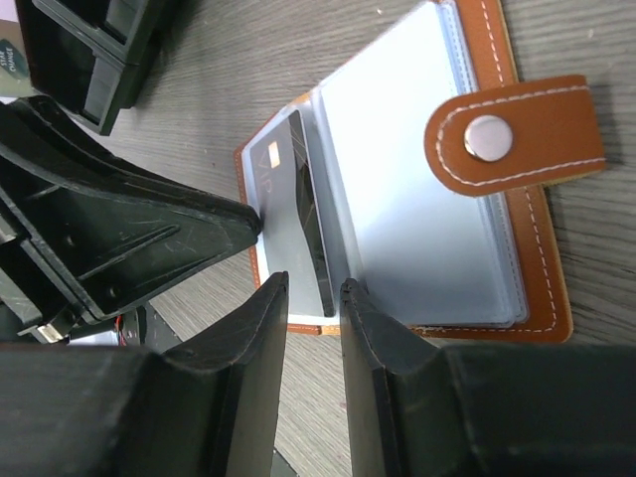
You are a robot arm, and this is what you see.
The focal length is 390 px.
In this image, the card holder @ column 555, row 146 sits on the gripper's right.
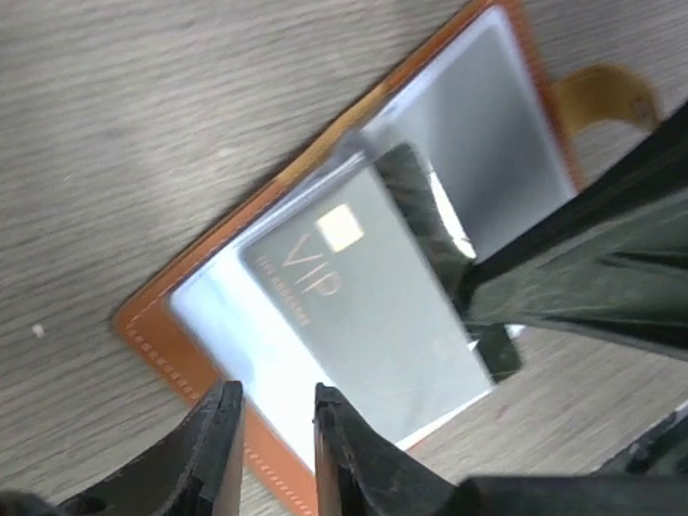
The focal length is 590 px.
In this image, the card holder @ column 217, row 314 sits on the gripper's left.
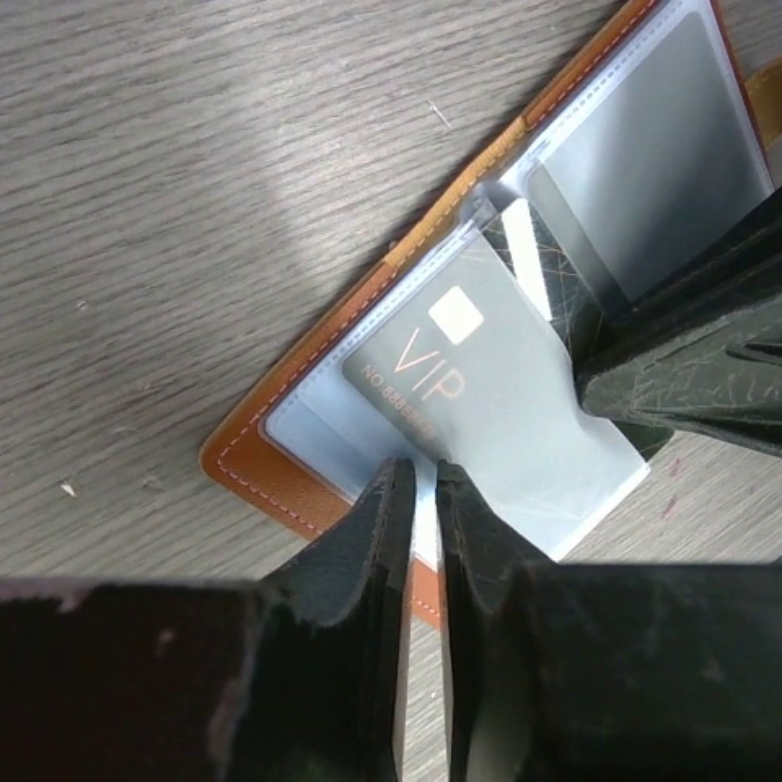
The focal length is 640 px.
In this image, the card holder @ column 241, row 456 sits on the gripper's left.
